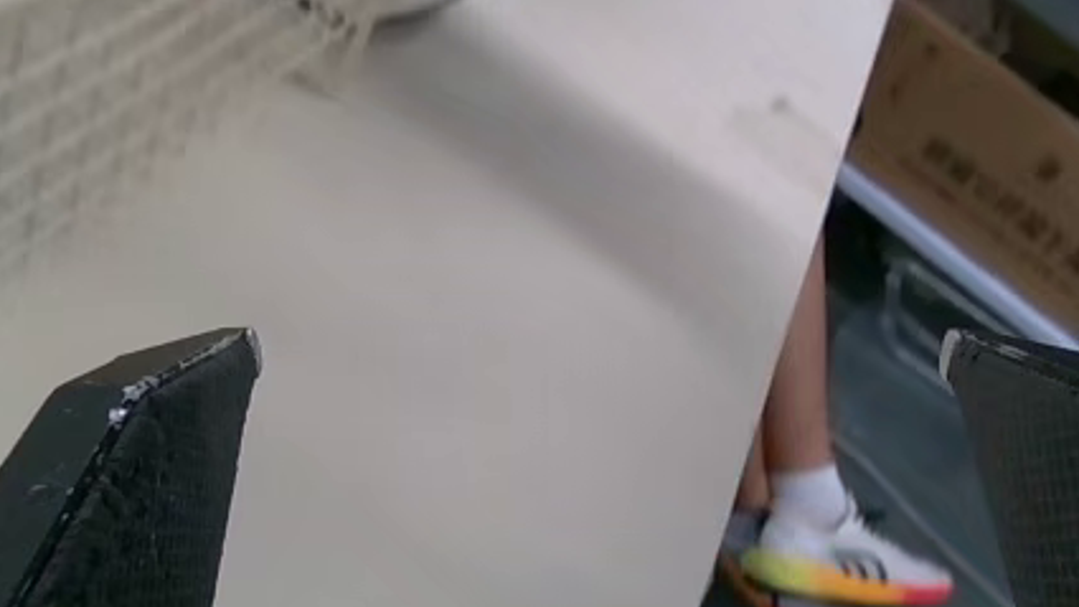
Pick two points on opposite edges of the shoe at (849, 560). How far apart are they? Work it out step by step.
Actual size ≈ 10.6 cm
Endpoints: (842, 602), (858, 512)
Apparent size = √((858 − 842)² + (602 − 512)²) = 91 px
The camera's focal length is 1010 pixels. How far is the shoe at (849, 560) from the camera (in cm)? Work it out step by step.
Distance from the camera = focal length × actual size ÷ apparent size = 1010 × 10.6 ÷ 91 = 117.6 cm
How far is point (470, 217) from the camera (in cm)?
33.6
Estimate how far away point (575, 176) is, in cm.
37.9
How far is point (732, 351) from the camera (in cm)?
35.6
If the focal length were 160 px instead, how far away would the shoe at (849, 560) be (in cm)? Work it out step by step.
Distance from the camera = focal length × actual size ÷ apparent size = 160 × 10.6 ÷ 91 = 18.6 cm
